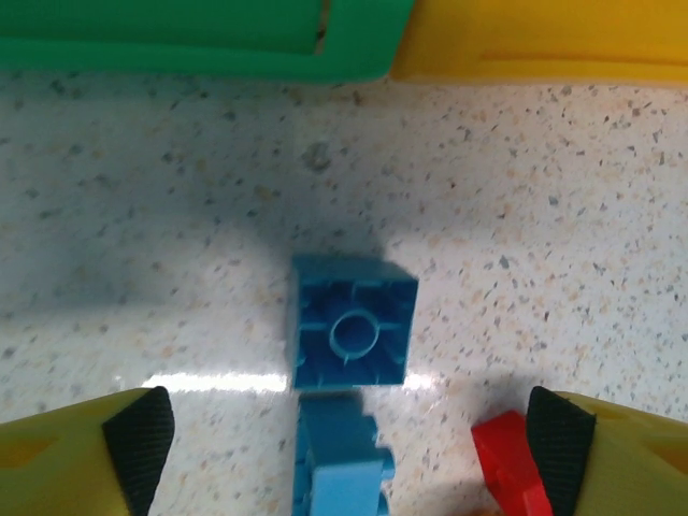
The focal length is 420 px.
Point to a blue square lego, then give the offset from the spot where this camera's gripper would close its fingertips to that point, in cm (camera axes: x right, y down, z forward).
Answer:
[353, 335], offset (0.1, -1.3, 2.0)

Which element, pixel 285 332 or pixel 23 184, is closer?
pixel 23 184

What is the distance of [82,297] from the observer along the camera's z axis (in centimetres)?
11.4

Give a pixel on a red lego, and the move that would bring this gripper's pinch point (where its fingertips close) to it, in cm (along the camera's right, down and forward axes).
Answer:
(513, 474), offset (5.4, 3.7, 4.3)

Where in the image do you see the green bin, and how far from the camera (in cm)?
[192,37], 7.5 cm

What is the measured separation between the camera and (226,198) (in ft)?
0.381

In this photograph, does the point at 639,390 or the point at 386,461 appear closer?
the point at 386,461

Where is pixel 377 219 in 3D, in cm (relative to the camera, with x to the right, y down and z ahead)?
(1.0, -1.1, 12.8)

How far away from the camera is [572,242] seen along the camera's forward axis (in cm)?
14.7

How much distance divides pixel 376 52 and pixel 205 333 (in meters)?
0.090

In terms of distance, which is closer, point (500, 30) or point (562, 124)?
point (500, 30)

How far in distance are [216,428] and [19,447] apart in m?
0.068

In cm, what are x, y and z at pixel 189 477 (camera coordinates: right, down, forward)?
(-5.0, 7.2, 13.5)

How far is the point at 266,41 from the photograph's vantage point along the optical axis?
0.257 feet

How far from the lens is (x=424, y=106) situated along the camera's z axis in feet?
0.402

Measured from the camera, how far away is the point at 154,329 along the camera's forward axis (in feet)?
0.395

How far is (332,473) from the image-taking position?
10.9 cm

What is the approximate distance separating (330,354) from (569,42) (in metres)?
0.094

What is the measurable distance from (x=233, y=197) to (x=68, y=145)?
0.138ft

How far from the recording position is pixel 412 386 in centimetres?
14.6
